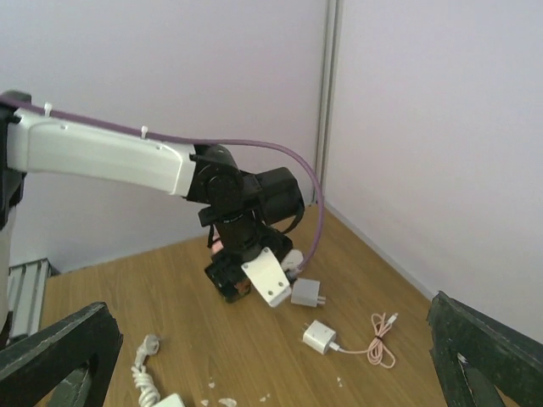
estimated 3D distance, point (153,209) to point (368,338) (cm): 56.2
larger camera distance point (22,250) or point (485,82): point (22,250)
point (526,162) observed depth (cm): 46.5
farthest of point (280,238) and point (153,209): point (153,209)
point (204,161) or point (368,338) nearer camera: point (204,161)
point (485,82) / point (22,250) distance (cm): 95.2
